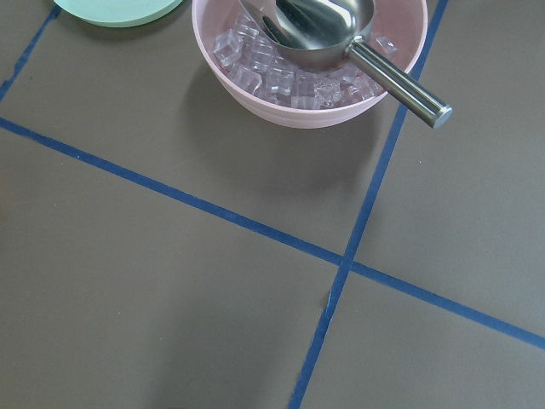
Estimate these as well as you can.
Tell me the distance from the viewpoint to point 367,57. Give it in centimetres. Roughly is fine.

31 cm.

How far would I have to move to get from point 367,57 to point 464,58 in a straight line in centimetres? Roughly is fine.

18 cm.

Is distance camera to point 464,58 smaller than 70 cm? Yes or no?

Yes.

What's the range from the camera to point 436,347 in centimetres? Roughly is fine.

35 cm.

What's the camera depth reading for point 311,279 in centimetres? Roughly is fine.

37 cm.

